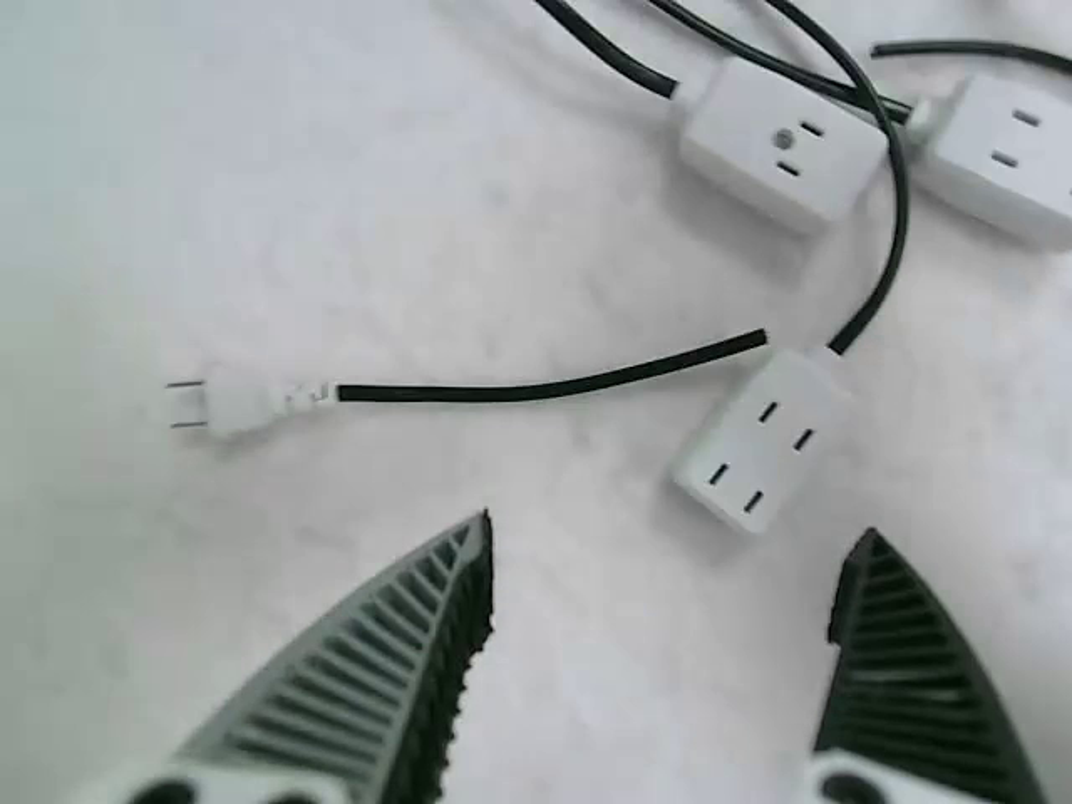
### Let me know whether the two-outlet block exceeds 4.3 cm in width.
A) No
B) Yes
A

### Length of the two-outlet block (longest side)?
A) 2.6 cm
B) 4.8 cm
B

### In this picture, how far from the camera is the loose plug?
A) 21.6 cm
B) 11.4 cm
C) 77.9 cm
D) 41.0 cm
A

